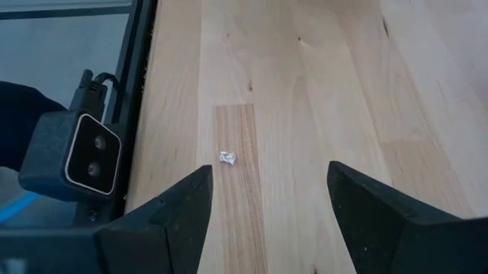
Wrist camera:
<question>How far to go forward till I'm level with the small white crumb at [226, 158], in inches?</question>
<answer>2.8 inches.</answer>
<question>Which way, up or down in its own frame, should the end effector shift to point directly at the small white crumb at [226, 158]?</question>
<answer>Down.</answer>
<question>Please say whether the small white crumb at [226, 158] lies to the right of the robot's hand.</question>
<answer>No.</answer>
